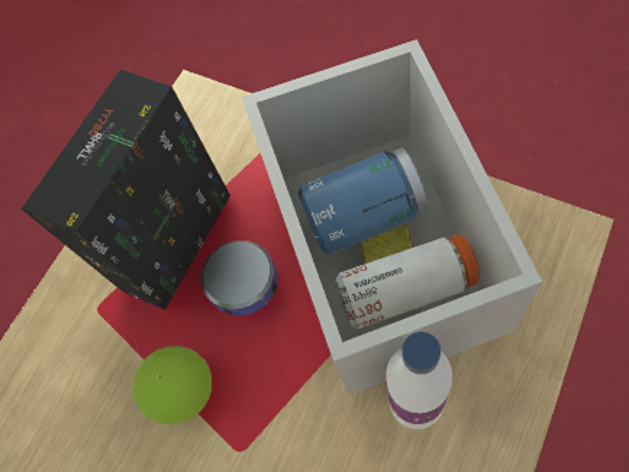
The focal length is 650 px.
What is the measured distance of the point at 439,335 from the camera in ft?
2.027

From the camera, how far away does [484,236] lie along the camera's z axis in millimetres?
658

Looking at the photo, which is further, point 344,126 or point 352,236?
point 344,126

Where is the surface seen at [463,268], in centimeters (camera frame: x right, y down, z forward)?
(15.6, 3.4, 67.0)

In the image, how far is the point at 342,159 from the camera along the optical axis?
0.840 m

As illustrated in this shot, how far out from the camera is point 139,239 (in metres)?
0.682

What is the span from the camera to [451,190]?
72.7 cm

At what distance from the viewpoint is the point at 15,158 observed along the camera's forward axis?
1791 millimetres

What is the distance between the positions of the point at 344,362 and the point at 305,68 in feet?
4.407

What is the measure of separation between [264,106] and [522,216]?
0.339m

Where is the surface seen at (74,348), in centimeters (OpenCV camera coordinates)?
(-27.7, 13.0, 78.8)

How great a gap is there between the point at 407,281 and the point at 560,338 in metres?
0.201

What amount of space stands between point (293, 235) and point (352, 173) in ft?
0.402

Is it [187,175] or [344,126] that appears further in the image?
[344,126]

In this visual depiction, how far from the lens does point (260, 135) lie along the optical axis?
67.2 centimetres

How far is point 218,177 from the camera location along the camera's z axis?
0.792m

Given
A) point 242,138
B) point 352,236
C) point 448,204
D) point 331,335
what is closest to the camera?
point 331,335
